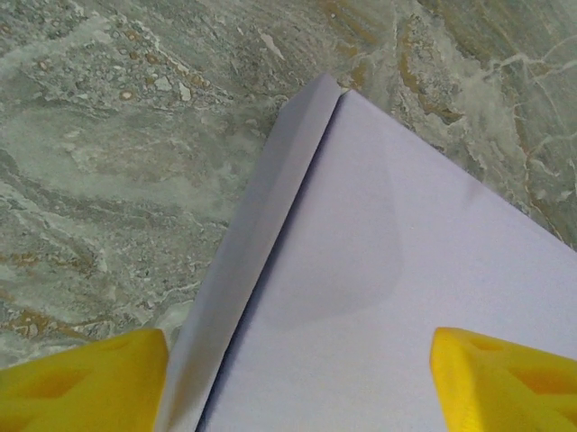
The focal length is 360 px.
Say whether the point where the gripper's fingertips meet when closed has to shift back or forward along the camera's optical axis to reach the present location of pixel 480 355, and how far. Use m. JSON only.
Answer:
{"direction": "back", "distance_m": 0.021}

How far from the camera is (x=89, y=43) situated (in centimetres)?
10.9

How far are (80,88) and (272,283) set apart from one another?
8.5 centimetres

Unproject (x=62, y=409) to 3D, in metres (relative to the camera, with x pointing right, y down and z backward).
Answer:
(-0.037, 0.031, -0.056)

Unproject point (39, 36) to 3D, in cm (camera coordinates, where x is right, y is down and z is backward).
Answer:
(-7.5, -5.4, -10.4)

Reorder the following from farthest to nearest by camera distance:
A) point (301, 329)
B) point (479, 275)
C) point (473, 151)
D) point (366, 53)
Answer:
point (473, 151)
point (366, 53)
point (479, 275)
point (301, 329)

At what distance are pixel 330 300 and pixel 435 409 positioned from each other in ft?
0.195

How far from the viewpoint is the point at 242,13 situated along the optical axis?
0.129m

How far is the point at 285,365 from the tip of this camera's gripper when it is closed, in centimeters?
0.5

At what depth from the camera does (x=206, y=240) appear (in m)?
0.125

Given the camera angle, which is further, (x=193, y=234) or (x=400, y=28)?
(x=400, y=28)

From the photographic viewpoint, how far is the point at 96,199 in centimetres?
11.1

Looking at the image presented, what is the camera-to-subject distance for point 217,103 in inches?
4.95

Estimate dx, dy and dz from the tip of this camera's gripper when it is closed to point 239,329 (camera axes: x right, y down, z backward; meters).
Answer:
(-0.014, -0.007, 0.006)

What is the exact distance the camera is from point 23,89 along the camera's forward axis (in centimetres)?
10.3

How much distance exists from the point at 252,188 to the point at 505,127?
14.8 centimetres

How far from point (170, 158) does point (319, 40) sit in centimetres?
7.7

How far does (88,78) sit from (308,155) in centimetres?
7.5

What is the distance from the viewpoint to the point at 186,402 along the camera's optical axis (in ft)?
0.276

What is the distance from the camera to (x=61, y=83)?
0.106m

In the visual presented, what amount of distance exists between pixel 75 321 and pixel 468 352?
0.363 ft

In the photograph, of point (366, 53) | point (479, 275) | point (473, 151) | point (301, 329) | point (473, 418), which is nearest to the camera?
point (473, 418)

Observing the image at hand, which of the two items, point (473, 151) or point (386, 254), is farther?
point (473, 151)

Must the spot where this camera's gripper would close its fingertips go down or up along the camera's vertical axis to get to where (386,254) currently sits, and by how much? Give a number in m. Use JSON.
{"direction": "up", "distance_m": 0.024}

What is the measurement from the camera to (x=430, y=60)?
0.545 feet

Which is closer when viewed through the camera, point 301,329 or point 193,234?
point 301,329

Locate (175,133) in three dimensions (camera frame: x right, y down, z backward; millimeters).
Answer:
(-40, -28, -120)
